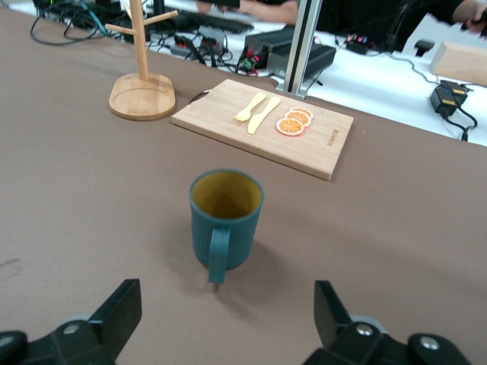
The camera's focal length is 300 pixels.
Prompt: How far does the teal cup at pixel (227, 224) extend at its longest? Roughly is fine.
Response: 12 cm

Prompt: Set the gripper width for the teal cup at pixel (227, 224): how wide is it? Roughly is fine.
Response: 7 cm

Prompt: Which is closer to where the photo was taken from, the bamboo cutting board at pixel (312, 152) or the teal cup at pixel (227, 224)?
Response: the teal cup

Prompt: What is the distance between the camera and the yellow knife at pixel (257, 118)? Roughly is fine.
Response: 61 cm

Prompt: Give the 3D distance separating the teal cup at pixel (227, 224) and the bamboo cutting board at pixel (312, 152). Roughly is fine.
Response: 30 cm

